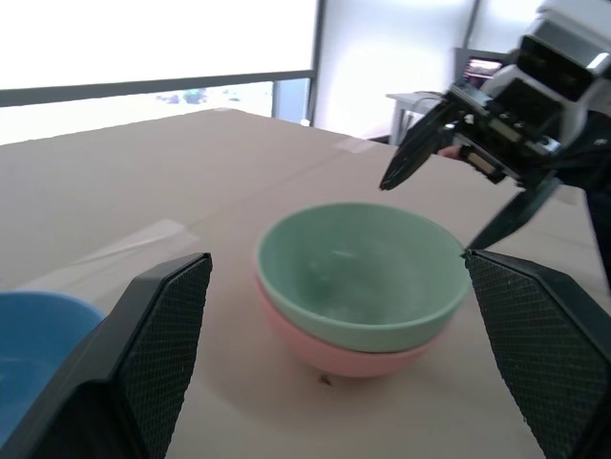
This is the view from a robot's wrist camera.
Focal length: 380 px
As for the pink bowl at x=334, y=351 and the green bowl at x=362, y=273, the farther away is the green bowl.
Point x=261, y=124 lies at roughly 33.8 inches from the camera.
From the viewpoint of this photo, point x=252, y=196 is 19.5 inches away.
The depth of point x=410, y=247 is 10.8 inches.
From the lens, point x=348, y=271 is about 11.8 inches away.
Between the pink bowl at x=334, y=351 and the green bowl at x=362, y=273, the distance is 4.1 inches.
Measured point to point, point x=348, y=271 and point x=252, y=196 are 9.2 inches apart.
The image puts point x=596, y=368 at a depth of 2.4 inches.
